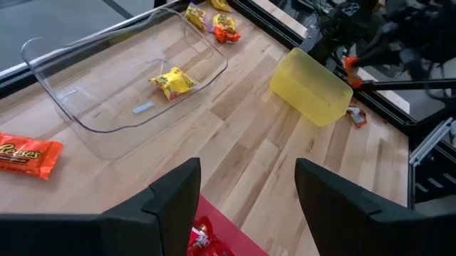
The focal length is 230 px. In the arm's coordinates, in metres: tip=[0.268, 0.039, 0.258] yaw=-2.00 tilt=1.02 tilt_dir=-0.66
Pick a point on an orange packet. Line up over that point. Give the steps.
Orange packet: at (28, 156)
Going straight down, the gripper lands at: (169, 251)
Error right in the picture: about -0.202 m
Error up in the picture: about 0.098 m
Picture right, in the arm's axes = (cos(yaw), sin(yaw)) = (cos(-2.00), sin(-2.00)) = (-0.416, -0.909)
Picture up, in the arm's axes = (-sin(yaw), cos(yaw)) = (0.909, -0.416)
Move = error right * picture right + error up * picture up = -0.202 * (-0.416, -0.909) + 0.098 * (0.909, -0.416) = (0.173, 0.143) m
Goal = tip + move = (0.268, 0.039) + (0.173, 0.143) = (0.441, 0.182) m
Length of the move = sqrt(0.173^2 + 0.143^2) = 0.224 m
Lined up to begin with (within 0.02 m)? 0.224 >= 0.02, so no
